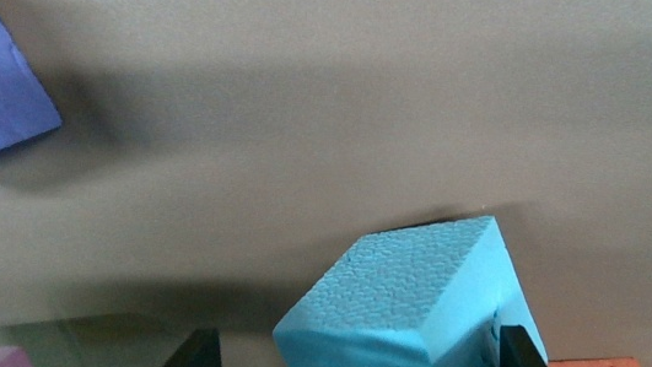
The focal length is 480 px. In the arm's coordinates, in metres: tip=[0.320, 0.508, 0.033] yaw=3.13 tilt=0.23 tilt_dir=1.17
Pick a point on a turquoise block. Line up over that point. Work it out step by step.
Turquoise block: pixel (408, 344)
Going straight down, the gripper lands at: (362, 334)
Gap right in the image: about 0.018 m
Gap up in the image: about 0.022 m (measured in the arm's xy plane; from this camera angle, the point appears below the landing spot)
Image right, in the arm's axes = (cos(yaw), sin(yaw)) = (cos(3.13), sin(3.13)) = (-1.000, 0.012)
Image up, in the arm's axes = (-sin(yaw), cos(yaw)) = (-0.012, -1.000)
Move = gap right * image right + gap up * image up = 0.018 * (-1.000, 0.012) + 0.022 * (-0.012, -1.000) = (-0.018, -0.022) m
Target = tip + move = (0.320, 0.508) + (-0.018, -0.022) = (0.302, 0.486) m
Length of the move = sqrt((-0.018)^2 + (-0.022)^2) = 0.028 m
Lined up to begin with (within 0.02 m)? 0.028 >= 0.02, so no
